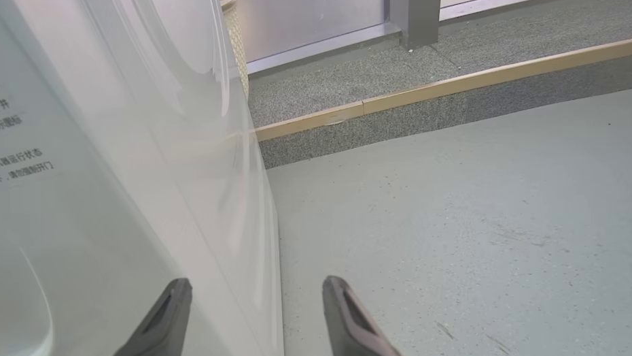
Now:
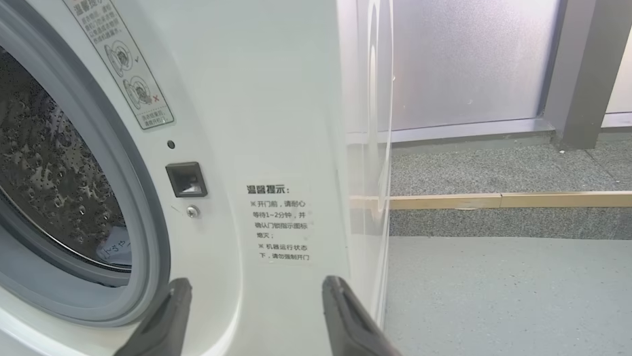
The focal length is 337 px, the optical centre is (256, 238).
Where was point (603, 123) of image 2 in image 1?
[441, 16]
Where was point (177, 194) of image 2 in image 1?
out of view
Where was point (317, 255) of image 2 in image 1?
[58, 158]
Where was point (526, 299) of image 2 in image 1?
[399, 193]
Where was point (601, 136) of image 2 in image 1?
[441, 29]
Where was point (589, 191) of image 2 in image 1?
[436, 82]
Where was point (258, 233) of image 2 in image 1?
out of view
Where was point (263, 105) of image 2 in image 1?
out of view
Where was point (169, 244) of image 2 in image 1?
out of view
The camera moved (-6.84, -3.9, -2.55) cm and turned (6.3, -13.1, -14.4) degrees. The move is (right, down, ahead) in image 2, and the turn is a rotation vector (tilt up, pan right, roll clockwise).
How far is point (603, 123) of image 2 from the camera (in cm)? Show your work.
In image 1: (441, 16)
Lens distortion: too large to triangulate
Depth by eye: about 75.0 cm
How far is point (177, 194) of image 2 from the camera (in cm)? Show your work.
In image 1: out of view, so can't triangulate
Depth by eye: about 20.1 cm
